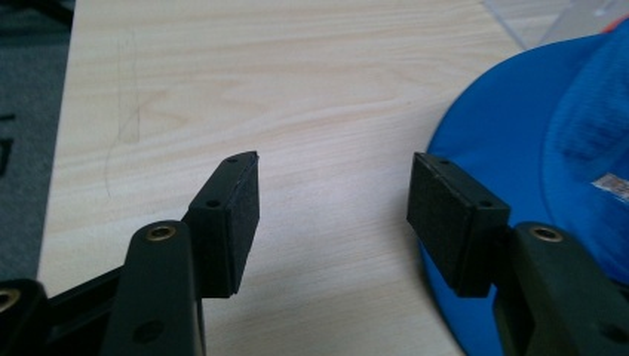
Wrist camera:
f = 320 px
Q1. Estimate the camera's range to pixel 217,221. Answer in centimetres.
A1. approx. 7.6cm

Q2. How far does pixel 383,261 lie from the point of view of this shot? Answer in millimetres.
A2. approx. 136mm

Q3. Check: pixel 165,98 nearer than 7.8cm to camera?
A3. no

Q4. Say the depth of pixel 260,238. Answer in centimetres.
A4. approx. 13.7cm

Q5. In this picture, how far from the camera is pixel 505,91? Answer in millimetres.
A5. approx. 133mm

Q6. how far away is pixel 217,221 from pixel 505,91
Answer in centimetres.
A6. approx. 12.6cm

